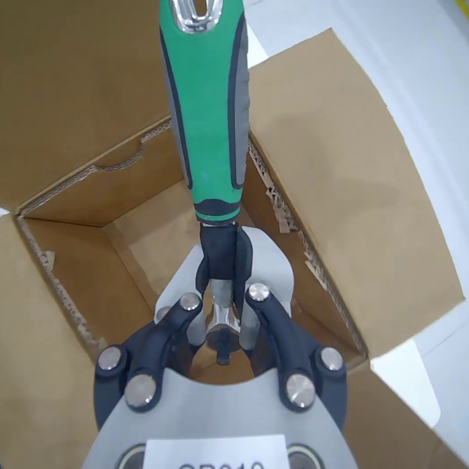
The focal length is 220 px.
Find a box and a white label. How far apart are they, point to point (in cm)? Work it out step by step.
Box: at (62, 132), depth ≈ 15.8 cm
White label: at (265, 451), depth ≈ 4.6 cm
Difference across the image ≈ 18.7 cm
Depth difference = 15.8 - 4.6 = 11.2 cm
Distance = √(difference across the image² + depth difference²) = √(18.7² + 11.2²) = 21.8 cm
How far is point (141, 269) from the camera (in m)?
0.346
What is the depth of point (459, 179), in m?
1.089
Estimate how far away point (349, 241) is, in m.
0.199
